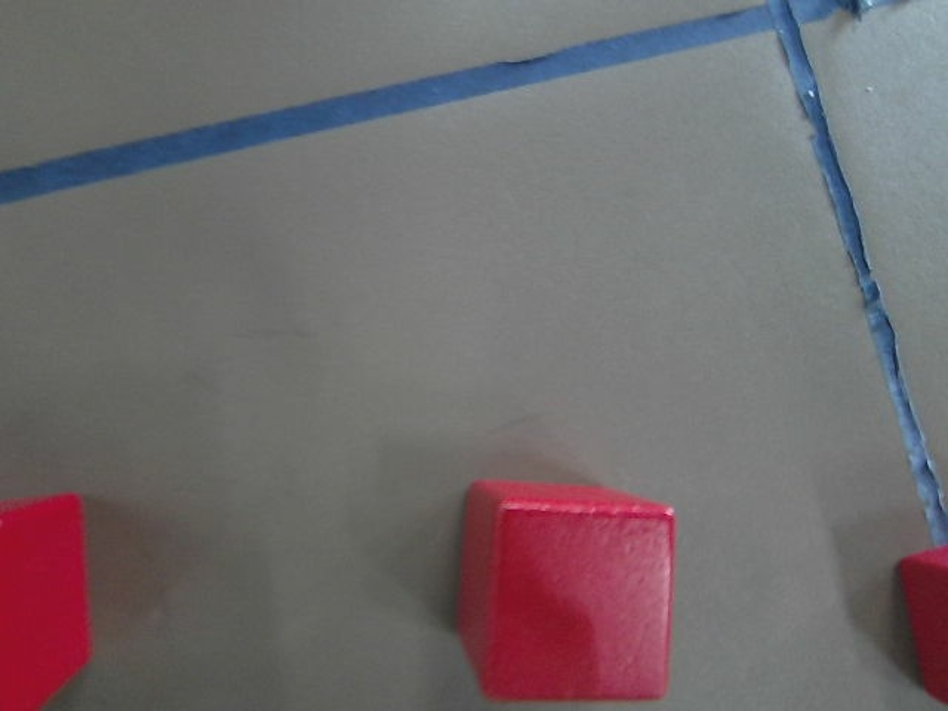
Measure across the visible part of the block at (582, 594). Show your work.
Real span ≈ 6.3 cm
Opposite edges: (460, 588), (672, 599)
Span in pixels = √((672 − 460)² + (599 − 588)²) = 212 px
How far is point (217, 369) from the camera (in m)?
0.214
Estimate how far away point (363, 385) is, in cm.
22.1
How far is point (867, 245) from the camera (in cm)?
25.6
